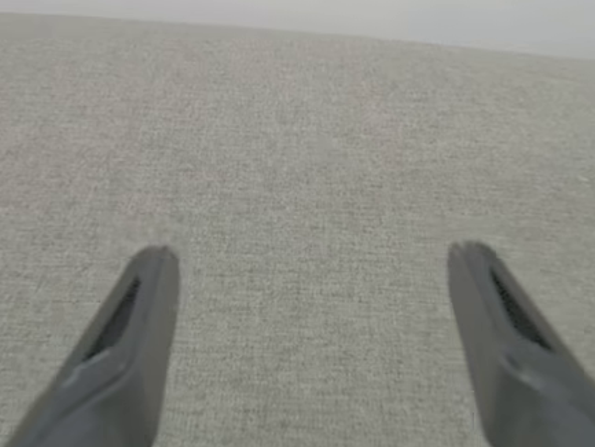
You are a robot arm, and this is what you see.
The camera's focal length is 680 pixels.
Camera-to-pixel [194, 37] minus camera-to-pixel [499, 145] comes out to 10.1 centimeters.
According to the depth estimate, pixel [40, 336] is 22.7 centimeters from the camera.
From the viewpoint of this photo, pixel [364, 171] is 29.9 centimeters away.
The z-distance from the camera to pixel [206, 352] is 22.3 centimeters.
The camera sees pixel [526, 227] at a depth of 27.3 centimeters.
